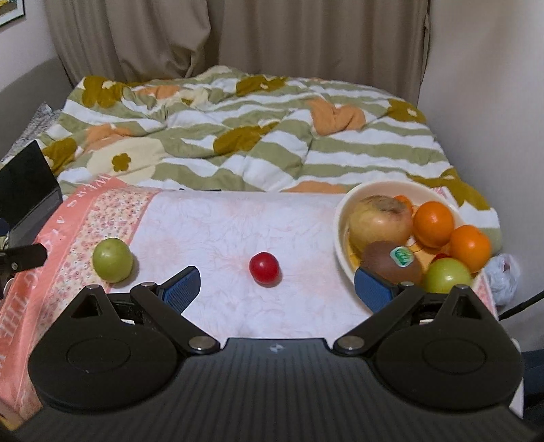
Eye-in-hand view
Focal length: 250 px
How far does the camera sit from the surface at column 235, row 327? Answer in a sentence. The image puts the surface at column 235, row 327 at a depth of 22.8 cm.
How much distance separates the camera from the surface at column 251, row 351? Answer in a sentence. The camera sees the surface at column 251, row 351 at a depth of 5.4 cm.
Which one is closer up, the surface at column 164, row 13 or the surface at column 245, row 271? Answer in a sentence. In the comparison between the surface at column 164, row 13 and the surface at column 245, row 271, the closer to the camera is the surface at column 245, row 271.
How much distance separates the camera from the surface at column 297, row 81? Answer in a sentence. The distance from the camera to the surface at column 297, row 81 is 103.9 cm.
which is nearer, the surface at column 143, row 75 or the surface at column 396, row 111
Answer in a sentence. Of the surface at column 396, row 111 and the surface at column 143, row 75, the one nearer the lens is the surface at column 396, row 111.
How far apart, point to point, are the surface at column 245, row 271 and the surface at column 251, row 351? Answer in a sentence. The Euclidean distance from the surface at column 245, row 271 to the surface at column 251, row 351 measures 22.0 cm.
